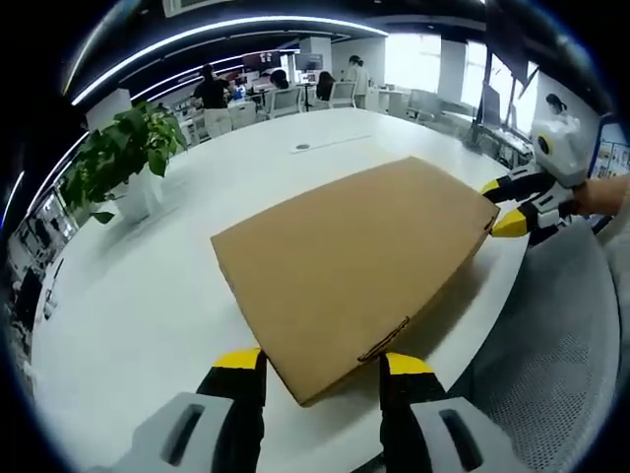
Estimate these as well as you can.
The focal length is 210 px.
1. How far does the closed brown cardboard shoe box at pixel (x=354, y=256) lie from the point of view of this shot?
5.6 in
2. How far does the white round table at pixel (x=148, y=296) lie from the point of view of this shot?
9.2 in
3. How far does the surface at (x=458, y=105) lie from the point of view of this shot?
104.6 in
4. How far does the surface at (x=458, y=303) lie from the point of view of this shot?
8.4 in
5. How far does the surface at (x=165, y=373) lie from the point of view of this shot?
6.4 in
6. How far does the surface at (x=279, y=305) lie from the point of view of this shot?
4.7 in
